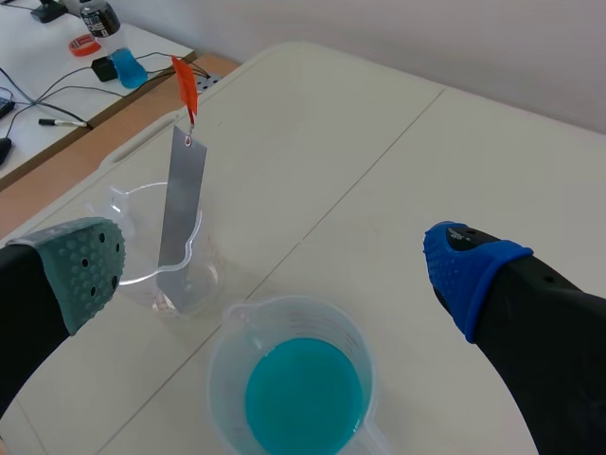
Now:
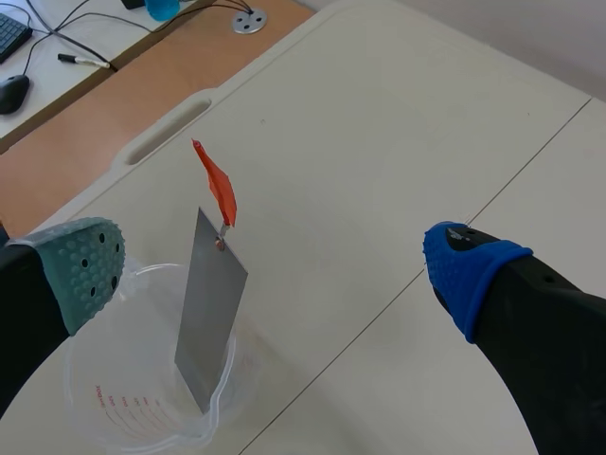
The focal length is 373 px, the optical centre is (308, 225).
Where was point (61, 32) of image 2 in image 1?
[42, 102]
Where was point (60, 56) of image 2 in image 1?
[40, 121]
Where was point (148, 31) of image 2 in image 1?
[120, 96]
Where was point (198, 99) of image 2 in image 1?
[166, 118]
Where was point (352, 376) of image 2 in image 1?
[295, 272]
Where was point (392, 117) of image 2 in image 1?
[314, 111]
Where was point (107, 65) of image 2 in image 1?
[84, 125]
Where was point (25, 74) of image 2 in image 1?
[7, 137]
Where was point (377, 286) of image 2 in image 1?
[309, 213]
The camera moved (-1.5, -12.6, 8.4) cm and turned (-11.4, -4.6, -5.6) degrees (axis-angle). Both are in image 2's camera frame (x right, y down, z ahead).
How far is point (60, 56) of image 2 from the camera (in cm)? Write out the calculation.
Match in image 1: (40, 121)
Lens distortion: small
Corrected for the turn = (40, 121) rotated by (11.4, 4.6, 5.6) degrees = (78, 17)
Shift in y = 17 - 56 = -39 px
Pixels from centre = 17 - 225 = -208 px
Depth = (focal length · move down - pixels from centre · move ahead) / shift = (373 · (-12.6) - (-208) · 8.4) / (-39) = (-4699.8 - (-1747.2)) / (-39) = -2952.6 / (-39) = 75.7 cm
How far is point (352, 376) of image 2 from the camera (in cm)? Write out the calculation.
Match in image 1: (295, 272)
Lens distortion: small
Corrected for the turn = (295, 272) rotated by (11.4, 4.6, 5.6) degrees = (324, 198)
Shift in y = 198 - 376 = -178 px
Pixels from centre = 198 - 225 = -27 px
Depth = (focal length · move down - pixels from centre · move ahead) / shift = (373 · (-12.6) - (-27) · 8.4) / (-178) = (-4699.8 - (-226.8)) / (-178) = -4473 / (-178) = 25.1 cm
